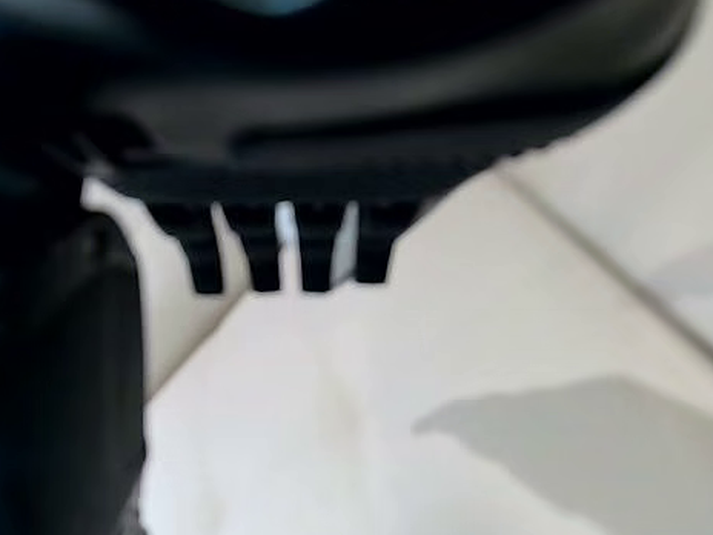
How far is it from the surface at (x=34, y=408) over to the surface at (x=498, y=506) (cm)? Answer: ~24.6 cm
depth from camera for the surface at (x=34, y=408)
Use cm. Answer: ~5.7 cm
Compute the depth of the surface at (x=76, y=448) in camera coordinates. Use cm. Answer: ~6.4 cm
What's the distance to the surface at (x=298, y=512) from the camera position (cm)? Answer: ~36.1 cm
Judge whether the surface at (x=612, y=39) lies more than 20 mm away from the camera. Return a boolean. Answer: True
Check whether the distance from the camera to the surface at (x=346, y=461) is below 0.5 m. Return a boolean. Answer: True
